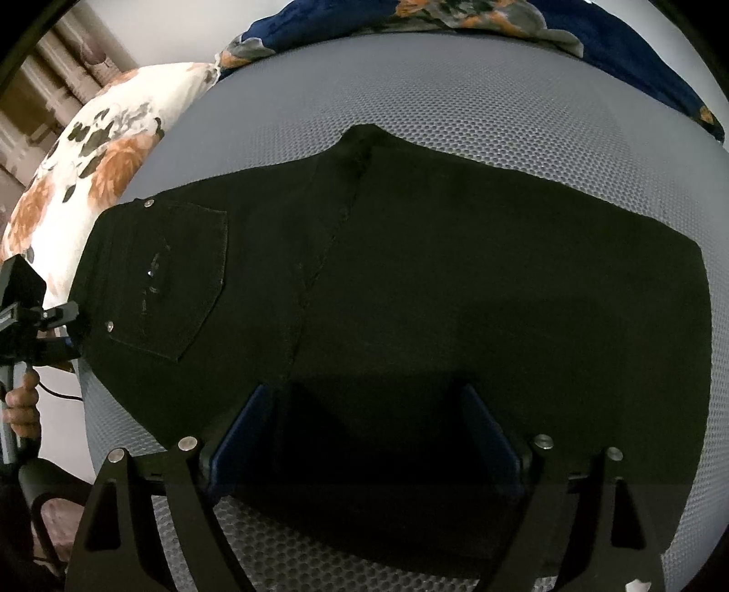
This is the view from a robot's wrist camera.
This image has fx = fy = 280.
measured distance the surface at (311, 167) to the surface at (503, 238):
13.7 cm.
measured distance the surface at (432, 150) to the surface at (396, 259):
9.3 cm.
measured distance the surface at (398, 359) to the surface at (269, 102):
33.3 cm.
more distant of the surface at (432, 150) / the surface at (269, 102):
The surface at (269, 102).
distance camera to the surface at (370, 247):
14.5 cm.
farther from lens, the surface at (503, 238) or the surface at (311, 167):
The surface at (311, 167).
